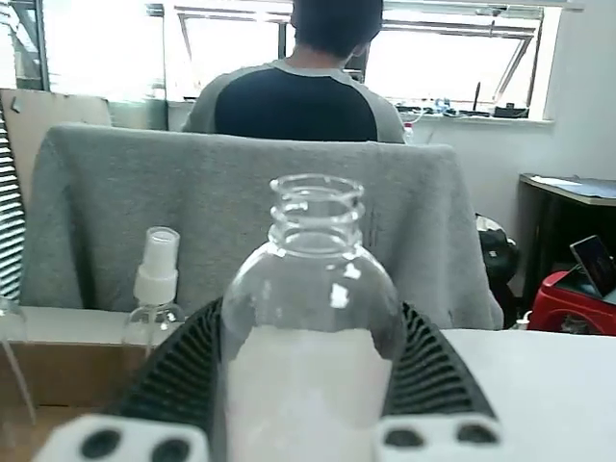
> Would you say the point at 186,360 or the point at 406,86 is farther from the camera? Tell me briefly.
I think the point at 406,86.
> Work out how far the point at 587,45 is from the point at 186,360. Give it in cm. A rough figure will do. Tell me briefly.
Around 294 centimetres, point to point.
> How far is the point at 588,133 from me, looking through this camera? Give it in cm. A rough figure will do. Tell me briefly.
251 centimetres.
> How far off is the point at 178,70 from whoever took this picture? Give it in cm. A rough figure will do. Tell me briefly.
It's 267 centimetres away.
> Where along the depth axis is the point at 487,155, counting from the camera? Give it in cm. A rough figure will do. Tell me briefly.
Around 259 centimetres.
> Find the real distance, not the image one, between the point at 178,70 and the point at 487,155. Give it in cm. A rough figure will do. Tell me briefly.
About 194 centimetres apart.
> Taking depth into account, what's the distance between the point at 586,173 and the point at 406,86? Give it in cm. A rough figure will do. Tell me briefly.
Approximately 117 centimetres.
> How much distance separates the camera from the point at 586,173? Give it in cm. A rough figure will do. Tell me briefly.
About 255 centimetres.
